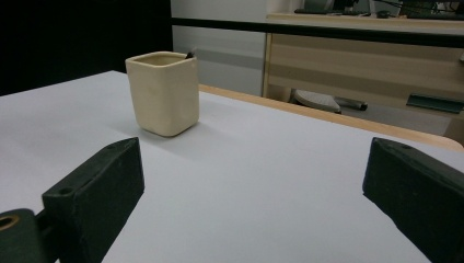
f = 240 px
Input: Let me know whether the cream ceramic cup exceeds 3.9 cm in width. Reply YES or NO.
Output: YES
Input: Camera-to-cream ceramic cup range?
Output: 30.0 cm
